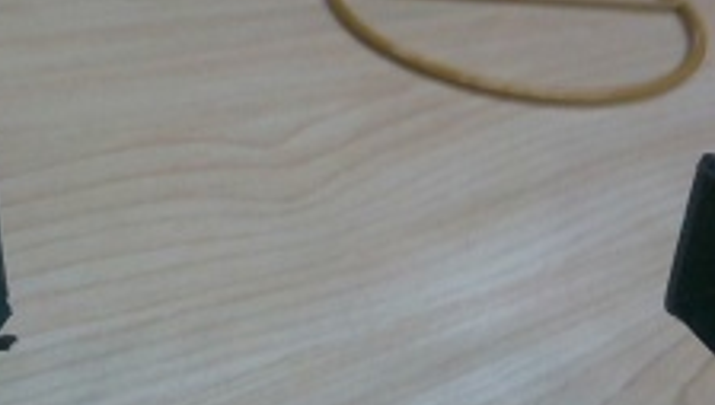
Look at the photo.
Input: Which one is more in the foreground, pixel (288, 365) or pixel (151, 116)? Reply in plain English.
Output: Looks like pixel (288, 365).
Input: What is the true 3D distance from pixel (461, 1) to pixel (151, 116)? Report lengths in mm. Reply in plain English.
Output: About 151 mm, straight-line.
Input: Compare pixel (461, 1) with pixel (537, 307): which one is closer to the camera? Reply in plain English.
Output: pixel (537, 307)
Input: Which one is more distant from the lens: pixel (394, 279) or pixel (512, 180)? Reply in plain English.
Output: It would be pixel (512, 180).
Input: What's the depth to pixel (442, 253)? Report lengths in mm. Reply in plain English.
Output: Approximately 190 mm.
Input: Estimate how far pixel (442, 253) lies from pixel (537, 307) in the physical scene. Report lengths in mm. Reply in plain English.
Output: Close to 27 mm.
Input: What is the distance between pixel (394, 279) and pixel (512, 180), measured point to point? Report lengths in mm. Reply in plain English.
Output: About 58 mm apart.
